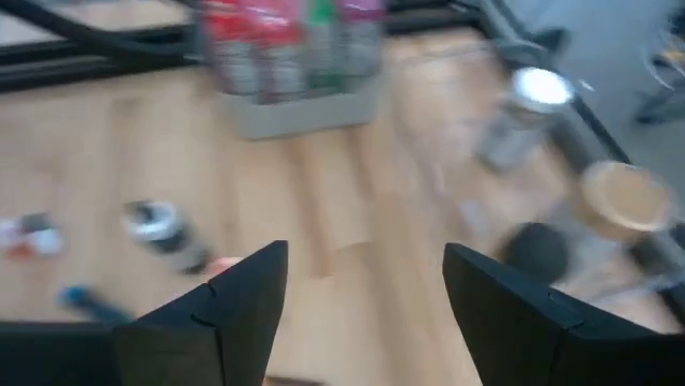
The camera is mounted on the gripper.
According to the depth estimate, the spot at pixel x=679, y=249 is 13 in from the camera.
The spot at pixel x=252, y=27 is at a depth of 13 in.
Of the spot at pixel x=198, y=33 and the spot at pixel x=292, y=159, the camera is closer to the spot at pixel x=292, y=159.
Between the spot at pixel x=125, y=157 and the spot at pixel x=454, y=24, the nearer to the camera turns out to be the spot at pixel x=125, y=157.
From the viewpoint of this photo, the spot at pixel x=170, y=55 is 18 in away.
